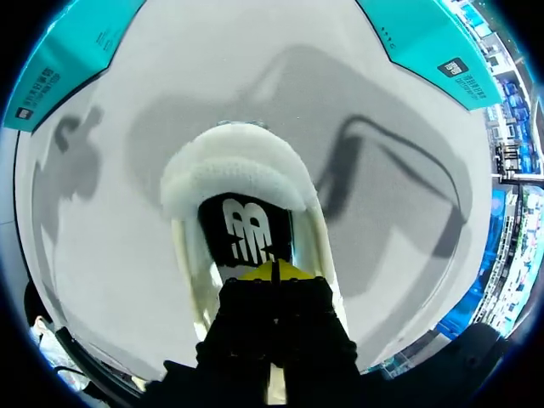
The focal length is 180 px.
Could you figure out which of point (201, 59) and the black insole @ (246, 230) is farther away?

Point (201, 59)

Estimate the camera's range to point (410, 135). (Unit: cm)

18.3 cm

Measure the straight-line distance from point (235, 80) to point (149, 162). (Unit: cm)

11.7 cm

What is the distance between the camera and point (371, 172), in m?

0.176 m

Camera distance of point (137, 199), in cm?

14.3 cm

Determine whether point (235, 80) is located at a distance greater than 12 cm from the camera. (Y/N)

Y

